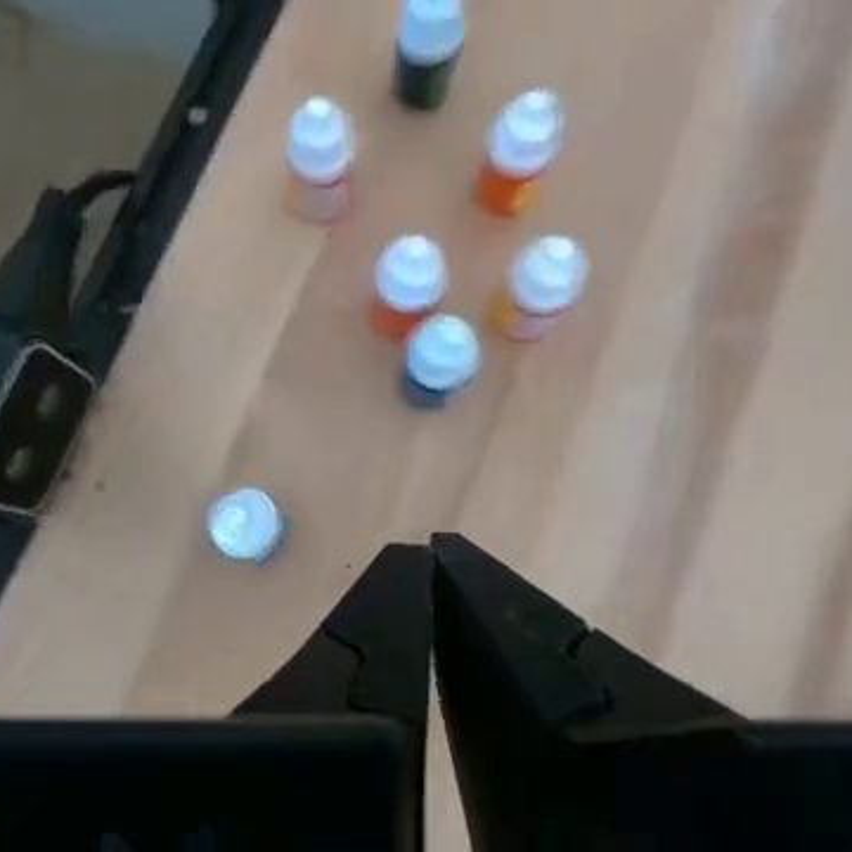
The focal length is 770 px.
1. Can you estimate how wide the bottle at (526, 128) actually is? A rough figure will do.
The bottle at (526, 128) is roughly 2 cm across.
2. What is the distance between the camera and the white cap at (320, 138)? A rough figure will do.
Looking through the camera, the white cap at (320, 138) is about 21 cm away.
3. distance camera the bottle at (526, 128)
A rough figure will do.
The distance from the camera to the bottle at (526, 128) is 21 cm.
4. how far the bottle at (526, 128) from the white cap at (320, 138)
A rough figure will do.
The bottle at (526, 128) and the white cap at (320, 138) are 6 cm apart.
